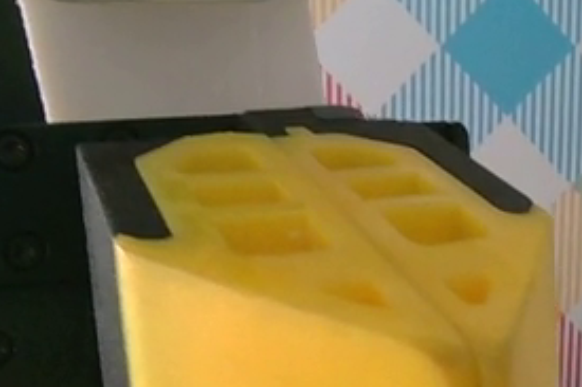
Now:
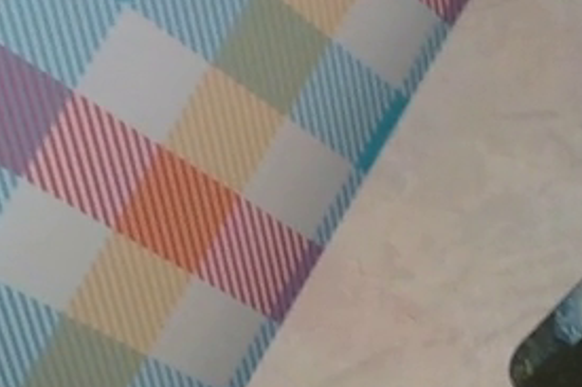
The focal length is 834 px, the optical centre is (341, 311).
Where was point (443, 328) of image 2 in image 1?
out of view
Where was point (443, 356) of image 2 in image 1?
out of view
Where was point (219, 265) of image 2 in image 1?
hidden
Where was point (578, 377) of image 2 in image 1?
out of view
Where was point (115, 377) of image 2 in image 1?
out of view
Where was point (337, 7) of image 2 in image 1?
out of view
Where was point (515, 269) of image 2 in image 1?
out of view
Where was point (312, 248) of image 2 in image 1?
out of view
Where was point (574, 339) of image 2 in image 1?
out of view
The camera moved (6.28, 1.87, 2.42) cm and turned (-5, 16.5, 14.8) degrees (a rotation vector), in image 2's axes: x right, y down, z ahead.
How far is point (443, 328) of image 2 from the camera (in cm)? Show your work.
In image 1: out of view, so can't triangulate
Estimated depth ≈ 55.6 cm
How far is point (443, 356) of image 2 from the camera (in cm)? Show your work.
In image 1: out of view, so can't triangulate
Estimated depth ≈ 54.2 cm
